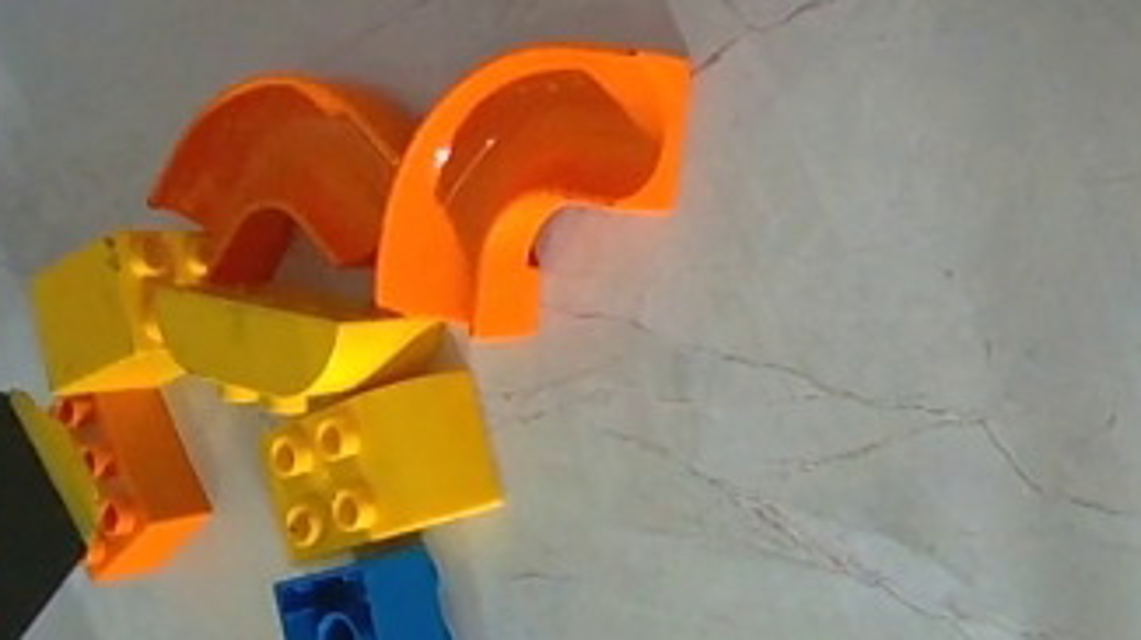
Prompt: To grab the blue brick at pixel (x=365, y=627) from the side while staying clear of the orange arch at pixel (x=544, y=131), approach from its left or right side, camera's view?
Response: Left

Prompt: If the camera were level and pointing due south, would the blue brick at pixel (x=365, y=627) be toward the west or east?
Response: East

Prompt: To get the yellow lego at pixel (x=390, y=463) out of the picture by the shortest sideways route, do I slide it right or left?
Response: Left

